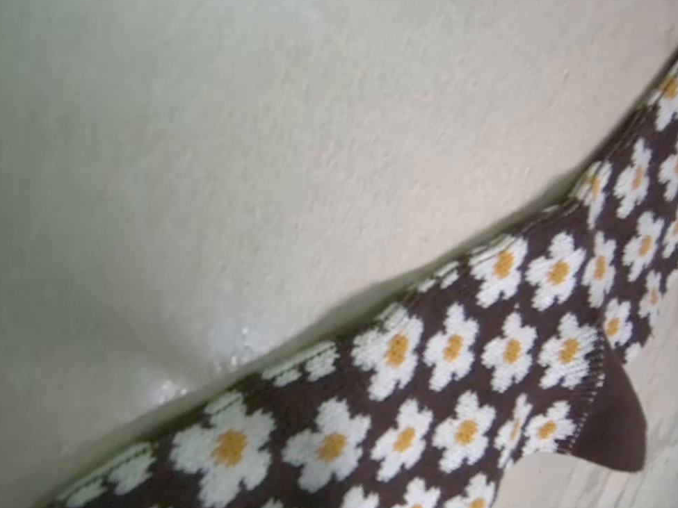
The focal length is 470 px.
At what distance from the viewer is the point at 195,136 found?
7.1 centimetres

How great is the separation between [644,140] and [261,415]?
128 mm

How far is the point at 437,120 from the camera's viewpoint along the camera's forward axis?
0.098 meters

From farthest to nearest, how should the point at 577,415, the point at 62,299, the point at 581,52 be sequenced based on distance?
the point at 577,415, the point at 581,52, the point at 62,299

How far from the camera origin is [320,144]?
0.084 m

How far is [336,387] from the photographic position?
0.091 m

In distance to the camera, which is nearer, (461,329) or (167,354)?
(167,354)

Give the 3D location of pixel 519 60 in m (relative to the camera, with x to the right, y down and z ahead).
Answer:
(0.038, -0.039, 0.109)

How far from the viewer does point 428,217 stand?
10.1 cm

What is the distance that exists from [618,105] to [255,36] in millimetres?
104

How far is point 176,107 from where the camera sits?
69mm

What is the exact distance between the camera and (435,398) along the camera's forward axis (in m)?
0.109

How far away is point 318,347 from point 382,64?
1.97 inches

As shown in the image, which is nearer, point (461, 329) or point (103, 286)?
point (103, 286)

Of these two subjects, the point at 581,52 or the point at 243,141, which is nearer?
the point at 243,141

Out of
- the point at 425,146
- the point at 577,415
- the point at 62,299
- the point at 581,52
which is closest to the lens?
the point at 62,299

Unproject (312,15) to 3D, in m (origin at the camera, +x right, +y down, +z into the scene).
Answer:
(-0.005, -0.036, 0.079)

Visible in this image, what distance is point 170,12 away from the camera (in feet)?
0.218

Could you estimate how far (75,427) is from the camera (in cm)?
6.7

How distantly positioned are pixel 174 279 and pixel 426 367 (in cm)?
6.0

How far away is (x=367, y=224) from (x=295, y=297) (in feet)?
0.065

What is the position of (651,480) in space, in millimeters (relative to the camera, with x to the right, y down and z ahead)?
(155, 107, 235)

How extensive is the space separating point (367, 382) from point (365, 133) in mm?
46
